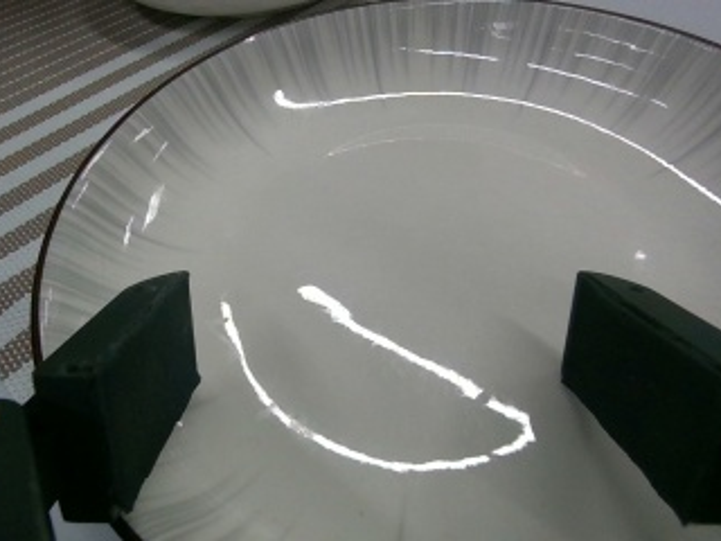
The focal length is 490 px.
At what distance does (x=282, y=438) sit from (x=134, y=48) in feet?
0.757

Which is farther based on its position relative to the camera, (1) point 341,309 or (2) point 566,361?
(1) point 341,309

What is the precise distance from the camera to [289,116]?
16.0 cm

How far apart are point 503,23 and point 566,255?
85 millimetres

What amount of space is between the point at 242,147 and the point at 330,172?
0.029m

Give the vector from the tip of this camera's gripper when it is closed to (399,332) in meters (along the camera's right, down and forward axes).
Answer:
(0.006, 0.008, 0.006)

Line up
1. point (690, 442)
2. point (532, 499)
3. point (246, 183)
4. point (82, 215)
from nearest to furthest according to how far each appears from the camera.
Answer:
1. point (690, 442)
2. point (532, 499)
3. point (82, 215)
4. point (246, 183)

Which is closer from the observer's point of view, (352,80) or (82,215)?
(82,215)

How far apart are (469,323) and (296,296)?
44 mm

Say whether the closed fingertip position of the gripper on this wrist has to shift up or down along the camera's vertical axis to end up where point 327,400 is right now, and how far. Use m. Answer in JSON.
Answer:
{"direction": "down", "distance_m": 0.022}

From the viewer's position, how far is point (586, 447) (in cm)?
9.8

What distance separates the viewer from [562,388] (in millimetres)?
106

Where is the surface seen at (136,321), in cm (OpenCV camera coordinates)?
(-3.3, 0.7, 7.0)

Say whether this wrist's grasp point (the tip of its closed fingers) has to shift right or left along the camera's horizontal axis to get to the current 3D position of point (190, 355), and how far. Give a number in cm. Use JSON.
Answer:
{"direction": "left", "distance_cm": 3.5}

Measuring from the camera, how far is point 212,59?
0.489 ft

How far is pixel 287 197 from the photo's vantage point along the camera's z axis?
0.148m

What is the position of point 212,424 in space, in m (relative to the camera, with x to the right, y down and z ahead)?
(-0.031, 0.032, 0.100)

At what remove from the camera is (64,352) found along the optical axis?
6.3cm

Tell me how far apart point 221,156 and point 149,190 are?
2.6 cm

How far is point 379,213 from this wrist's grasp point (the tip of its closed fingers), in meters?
0.039

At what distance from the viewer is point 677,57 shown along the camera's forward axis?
0.140 meters

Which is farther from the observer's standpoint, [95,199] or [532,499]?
[95,199]

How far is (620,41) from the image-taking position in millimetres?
149

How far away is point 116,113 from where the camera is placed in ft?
0.677

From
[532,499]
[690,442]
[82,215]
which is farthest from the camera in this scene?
[82,215]

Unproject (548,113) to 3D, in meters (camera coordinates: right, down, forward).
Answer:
(0.059, -0.050, 0.157)

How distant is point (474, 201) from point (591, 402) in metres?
0.069
